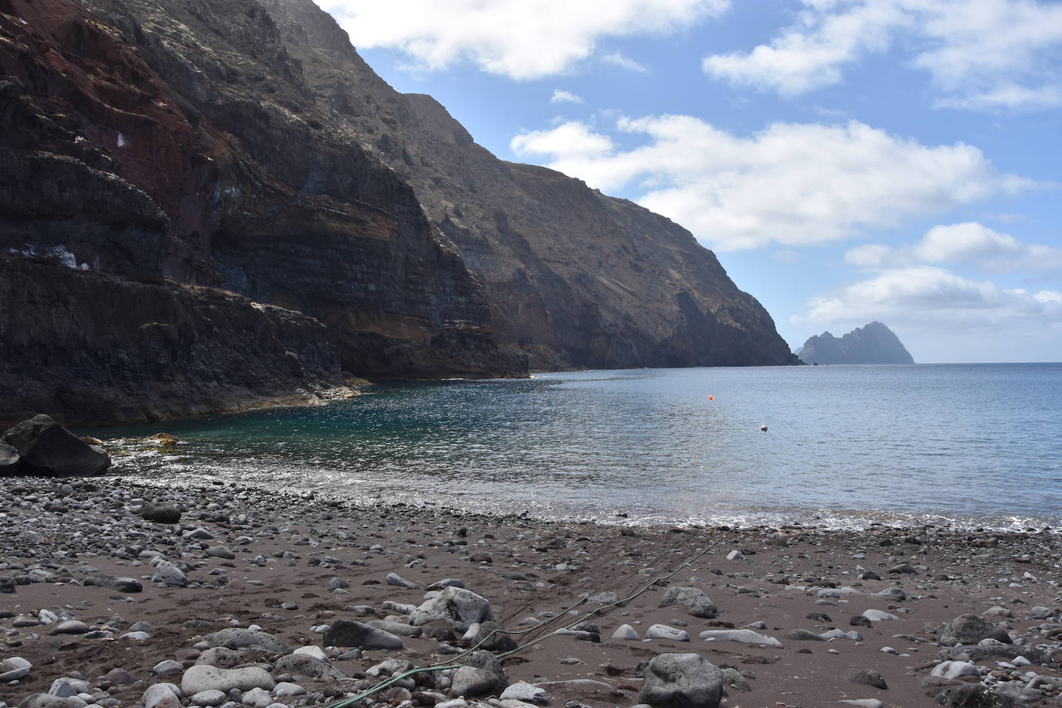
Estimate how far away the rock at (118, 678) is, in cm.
577.7
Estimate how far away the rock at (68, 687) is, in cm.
532.8
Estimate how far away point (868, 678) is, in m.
6.66
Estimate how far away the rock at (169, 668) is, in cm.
603.1
